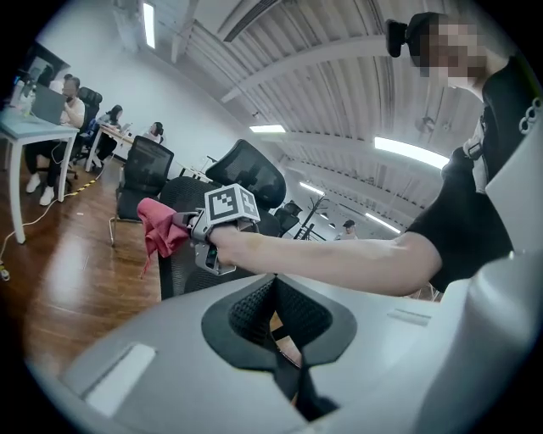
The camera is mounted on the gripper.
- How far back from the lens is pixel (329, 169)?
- About 361.6 centimetres.
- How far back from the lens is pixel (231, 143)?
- About 335.1 centimetres.
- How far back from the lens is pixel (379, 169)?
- About 213.3 centimetres.
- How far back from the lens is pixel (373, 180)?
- About 263.2 centimetres.
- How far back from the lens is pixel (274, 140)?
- About 348.7 centimetres.
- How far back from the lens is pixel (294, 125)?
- About 270.3 centimetres.
